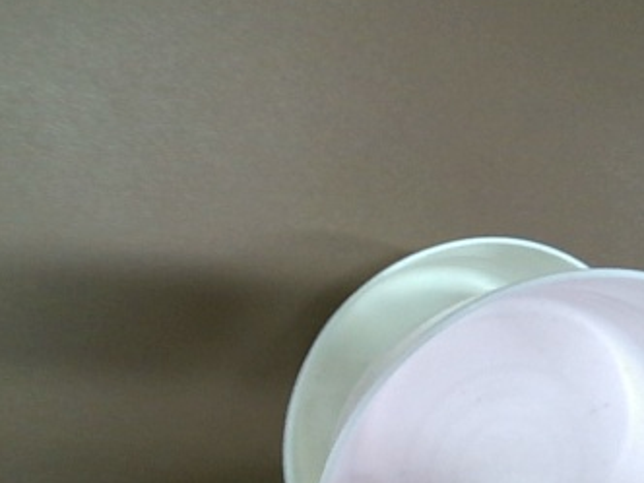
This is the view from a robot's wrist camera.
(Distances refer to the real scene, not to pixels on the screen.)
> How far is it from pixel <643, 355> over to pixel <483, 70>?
12 cm
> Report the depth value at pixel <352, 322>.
24 cm
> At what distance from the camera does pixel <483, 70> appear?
26 cm
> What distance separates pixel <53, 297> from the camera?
23 cm
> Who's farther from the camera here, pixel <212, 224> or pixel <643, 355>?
Pixel <212, 224>
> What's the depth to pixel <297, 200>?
25 cm
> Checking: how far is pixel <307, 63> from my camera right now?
24 cm
